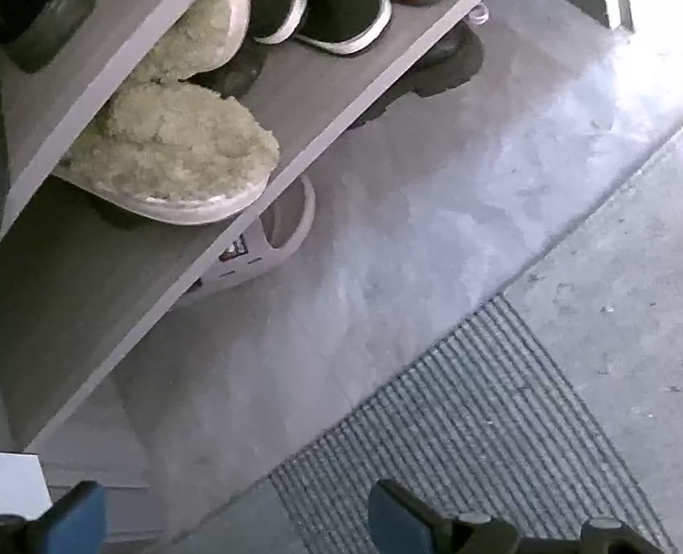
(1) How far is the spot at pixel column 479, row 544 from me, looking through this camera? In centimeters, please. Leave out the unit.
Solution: 8.4
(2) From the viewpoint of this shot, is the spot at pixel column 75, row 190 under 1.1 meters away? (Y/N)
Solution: Y
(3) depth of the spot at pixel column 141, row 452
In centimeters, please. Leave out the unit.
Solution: 66.9
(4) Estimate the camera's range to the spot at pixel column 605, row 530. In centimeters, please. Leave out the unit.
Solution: 8.6
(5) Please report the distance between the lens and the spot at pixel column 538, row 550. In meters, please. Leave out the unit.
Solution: 0.084
